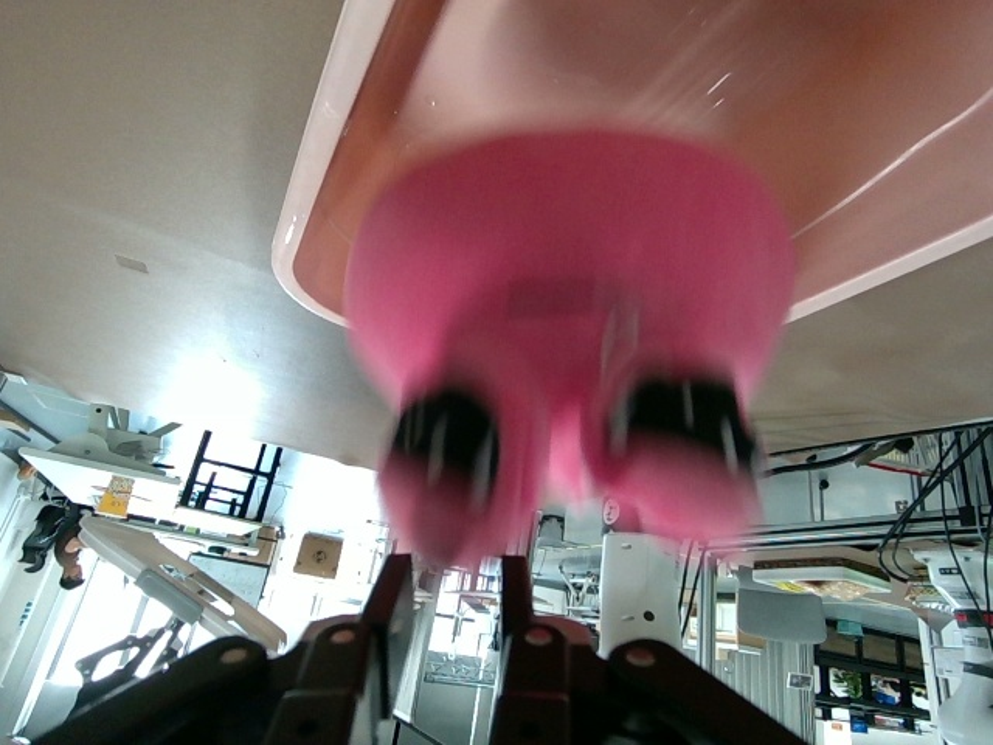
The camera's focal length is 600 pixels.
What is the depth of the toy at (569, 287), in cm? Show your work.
True span ≈ 12.9 cm
Opposite edges: (554, 132), (590, 493)
Span in the image = √((590 − 554)² + (493 − 132)²) = 363 px
Depth = focal length × true span / span in the image = 600 × 12.9 / 363 = 21.3 cm
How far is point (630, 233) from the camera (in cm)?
21.2
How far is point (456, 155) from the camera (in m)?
0.223
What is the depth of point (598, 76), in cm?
35.4
